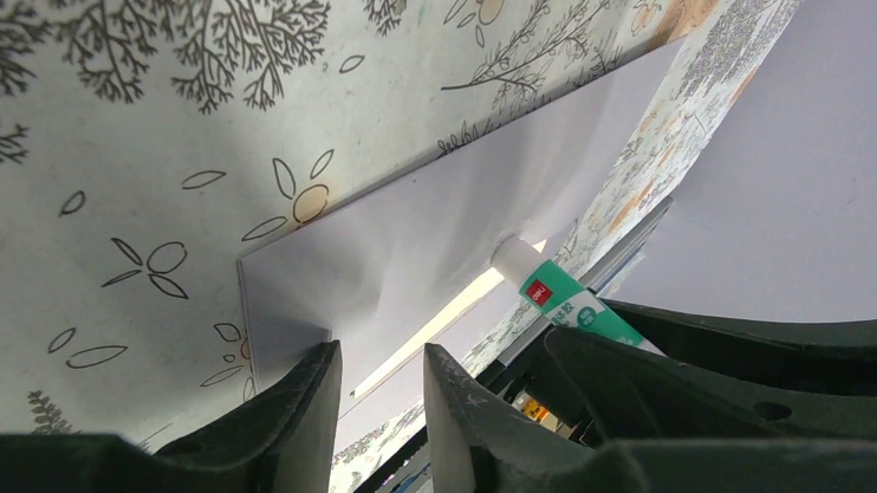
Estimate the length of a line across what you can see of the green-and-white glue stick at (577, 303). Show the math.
True size ≈ 1.7 cm
Endpoints: (560, 325), (588, 291)
Apparent size = sqrt((588 - 560)^2 + (325 - 291)^2) = 44 px
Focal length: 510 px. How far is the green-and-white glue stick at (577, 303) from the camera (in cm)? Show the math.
Depth = focal length * true size / apparent size = 510 * 1.7 / 44 = 19.7 cm
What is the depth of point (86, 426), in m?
0.095
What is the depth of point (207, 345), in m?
0.107
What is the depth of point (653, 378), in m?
0.171
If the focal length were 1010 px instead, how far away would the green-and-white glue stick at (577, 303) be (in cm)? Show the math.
Depth = focal length * true size / apparent size = 1010 * 1.7 / 44 = 39.0 cm
